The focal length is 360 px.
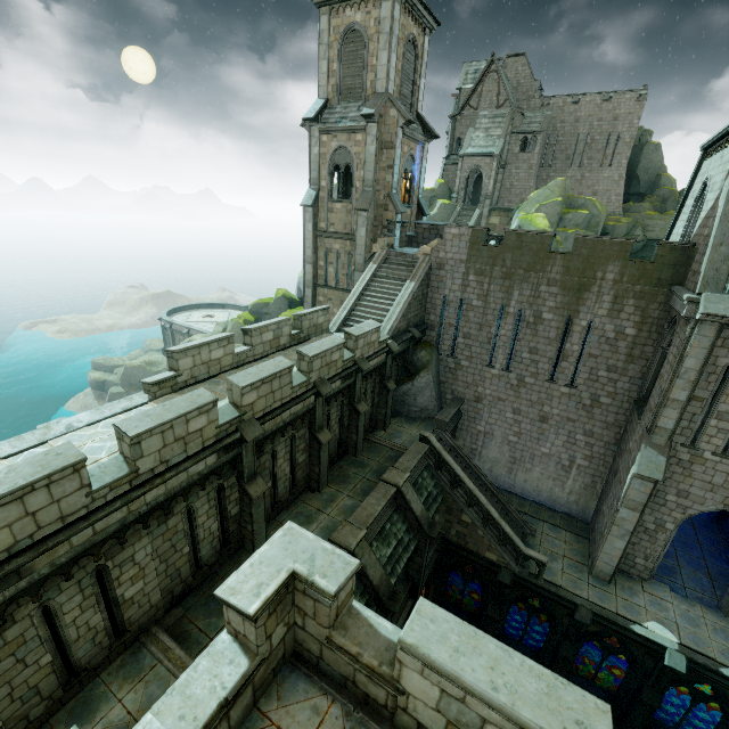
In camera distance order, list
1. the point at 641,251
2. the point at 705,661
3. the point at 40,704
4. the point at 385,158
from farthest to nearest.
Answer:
the point at 641,251
the point at 385,158
the point at 705,661
the point at 40,704

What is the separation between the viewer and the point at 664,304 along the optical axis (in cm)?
1609

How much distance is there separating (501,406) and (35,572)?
2004 centimetres

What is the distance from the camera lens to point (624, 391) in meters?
17.9

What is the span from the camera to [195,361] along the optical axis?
12.6m

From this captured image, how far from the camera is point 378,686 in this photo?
4.39m

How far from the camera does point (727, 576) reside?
681 inches

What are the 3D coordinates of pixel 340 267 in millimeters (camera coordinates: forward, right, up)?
(24797, -1666, 6625)

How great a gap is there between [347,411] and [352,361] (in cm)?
261

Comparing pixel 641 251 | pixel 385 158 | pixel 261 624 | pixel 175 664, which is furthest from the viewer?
pixel 641 251

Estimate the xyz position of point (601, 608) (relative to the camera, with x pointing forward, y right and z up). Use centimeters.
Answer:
(1546, 1007, -1036)

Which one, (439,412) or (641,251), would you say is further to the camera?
(641,251)

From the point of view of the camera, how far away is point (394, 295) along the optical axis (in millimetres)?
20016

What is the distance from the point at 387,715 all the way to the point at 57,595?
717cm

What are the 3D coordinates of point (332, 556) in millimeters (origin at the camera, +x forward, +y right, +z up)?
(4895, -436, -2577)

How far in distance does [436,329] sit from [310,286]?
32.0 feet

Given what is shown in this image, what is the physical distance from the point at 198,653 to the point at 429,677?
838 centimetres

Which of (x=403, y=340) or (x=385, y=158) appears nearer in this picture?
(x=403, y=340)

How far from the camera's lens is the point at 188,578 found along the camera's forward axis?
10.5m

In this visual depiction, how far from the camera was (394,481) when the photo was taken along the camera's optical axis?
14539mm

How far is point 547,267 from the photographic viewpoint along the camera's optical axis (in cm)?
1797

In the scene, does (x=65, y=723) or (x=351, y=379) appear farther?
(x=351, y=379)

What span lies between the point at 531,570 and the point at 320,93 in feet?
94.7
